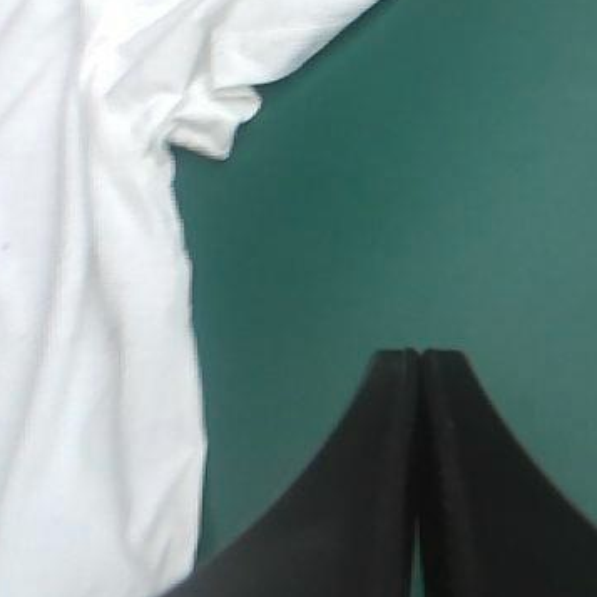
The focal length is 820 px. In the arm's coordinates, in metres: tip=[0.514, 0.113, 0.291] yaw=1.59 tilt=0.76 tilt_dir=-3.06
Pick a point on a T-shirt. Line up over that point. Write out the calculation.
T-shirt: pixel (29, 213)
Going straight down, the gripper lands at: (437, 487)
Error right in the picture: about -0.177 m
Error up in the picture: about 0.109 m
Picture right, in the arm's axes = (cos(yaw), sin(yaw)) = (cos(1.59), sin(1.59)) = (-0.019, 1.000)
Picture up, in the arm's axes = (-sin(yaw), cos(yaw)) = (-1.000, -0.019)
Move = error right * picture right + error up * picture up = -0.177 * (-0.019, 1.000) + 0.109 * (-1.000, -0.019) = (-0.106, -0.179) m
Goal = tip + move = (0.514, 0.113) + (-0.106, -0.179) = (0.408, -0.066) m
Length of the move = sqrt((-0.106)^2 + (-0.179)^2) = 0.208 m
Lined up to begin with (within 0.02 m)? 0.208 >= 0.02, so no
